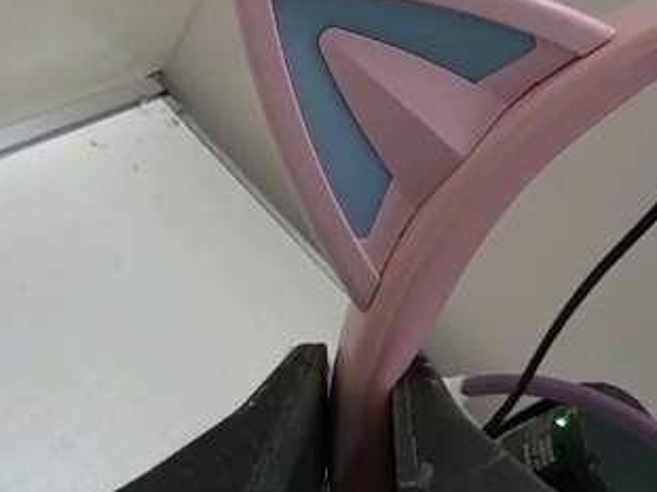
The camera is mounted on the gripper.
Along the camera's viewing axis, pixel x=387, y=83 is 114 millimeters out.
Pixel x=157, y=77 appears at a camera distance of 955 millimeters.
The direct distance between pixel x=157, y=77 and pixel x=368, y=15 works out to 880 millimeters.
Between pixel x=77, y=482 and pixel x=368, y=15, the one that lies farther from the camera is pixel x=77, y=482.
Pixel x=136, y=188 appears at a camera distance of 809 millimeters.
